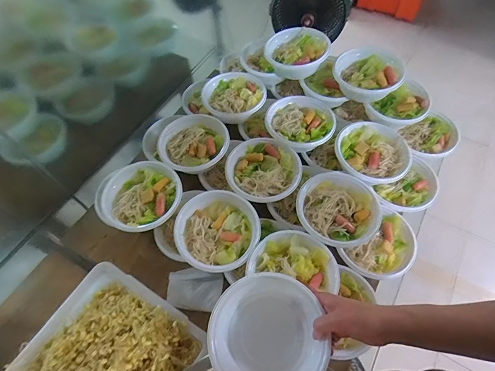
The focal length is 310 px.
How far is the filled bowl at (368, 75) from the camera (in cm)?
75.5
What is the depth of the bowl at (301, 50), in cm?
77.5
